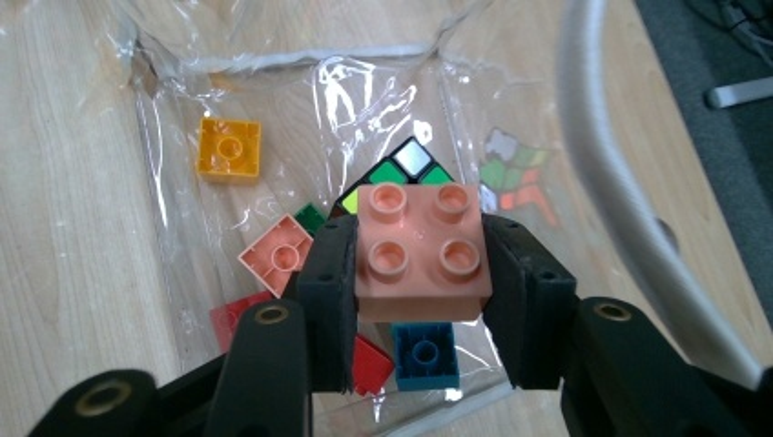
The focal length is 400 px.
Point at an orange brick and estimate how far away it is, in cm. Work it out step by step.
Pixel: (228, 148)
Endpoints: (200, 147), (260, 152)
Span in pixels = √((260 - 200)² + (152 - 147)²) = 60 px
Real span ≈ 3.2 cm
Depth = focal length × real span / span in pixels = 400 × 3.2 / 60 = 21.3 cm
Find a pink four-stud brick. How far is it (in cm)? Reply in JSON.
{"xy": [420, 250], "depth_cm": 9.2}
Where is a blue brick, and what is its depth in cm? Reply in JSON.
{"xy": [423, 355], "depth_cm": 21.2}
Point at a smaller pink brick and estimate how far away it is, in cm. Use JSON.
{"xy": [276, 257], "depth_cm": 19.3}
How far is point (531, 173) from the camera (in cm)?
29.7
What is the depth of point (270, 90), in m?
0.251
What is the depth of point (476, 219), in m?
0.097
